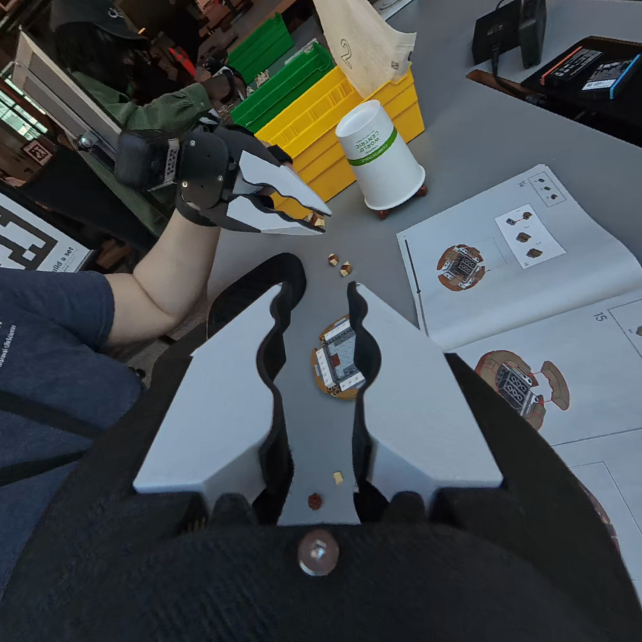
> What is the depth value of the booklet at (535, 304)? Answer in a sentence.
The camera sees the booklet at (535, 304) at a depth of 11.6 inches.
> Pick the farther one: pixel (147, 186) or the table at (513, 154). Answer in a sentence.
Of the two, pixel (147, 186) and the table at (513, 154), the farther is the table at (513, 154).
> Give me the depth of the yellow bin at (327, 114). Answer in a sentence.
The yellow bin at (327, 114) is at a depth of 26.0 inches.
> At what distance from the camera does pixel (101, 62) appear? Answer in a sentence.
By my estimate, pixel (101, 62) is 44.6 inches from the camera.
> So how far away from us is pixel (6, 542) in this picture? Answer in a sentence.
The photo places pixel (6, 542) at a depth of 10.5 inches.
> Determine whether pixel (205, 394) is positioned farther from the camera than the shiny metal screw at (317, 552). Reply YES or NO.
YES
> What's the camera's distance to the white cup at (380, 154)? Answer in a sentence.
The distance between the camera and the white cup at (380, 154) comes out to 16.2 inches.
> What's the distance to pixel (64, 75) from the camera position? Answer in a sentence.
From the lens, pixel (64, 75) is about 23.5 inches away.
